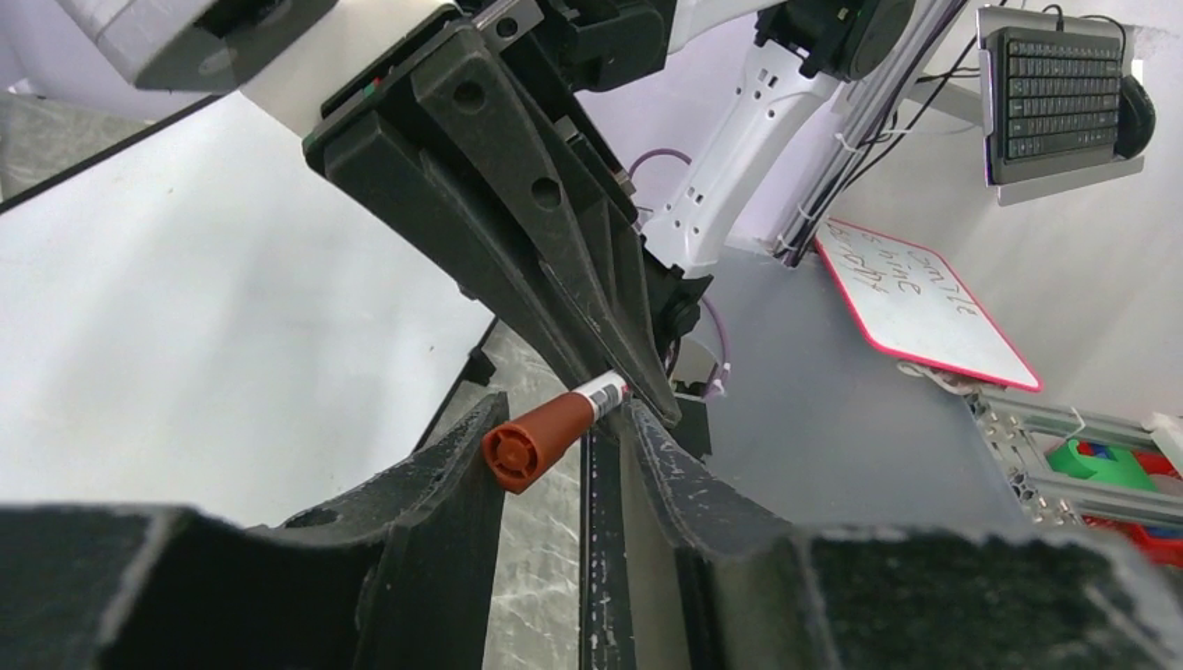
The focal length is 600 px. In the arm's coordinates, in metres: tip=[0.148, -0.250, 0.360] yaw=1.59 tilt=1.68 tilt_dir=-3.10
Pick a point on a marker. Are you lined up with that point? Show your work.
Marker: at (528, 443)
Spot straight below the gripper: (565, 409)
Gap right in the picture ≈ -0.012 m
Gap up in the picture ≈ -0.027 m
Picture right, in the arm's axes = (cos(yaw), sin(yaw)) = (cos(1.59), sin(1.59)) = (-0.019, 1.000)
Picture up, in the arm's axes = (-sin(yaw), cos(yaw)) = (-1.000, -0.019)
Move = gap right × picture right + gap up × picture up = -0.012 × (-0.019, 1.000) + (-0.027) × (-1.000, -0.019) = (0.027, -0.011) m
Target = tip + move = (0.148, -0.250) + (0.027, -0.011) = (0.175, -0.261) m
Distance to move = √(0.027² + (-0.011)²) = 0.029 m
Lined up (within 0.02 m)? 0.029 ≥ 0.02, so no
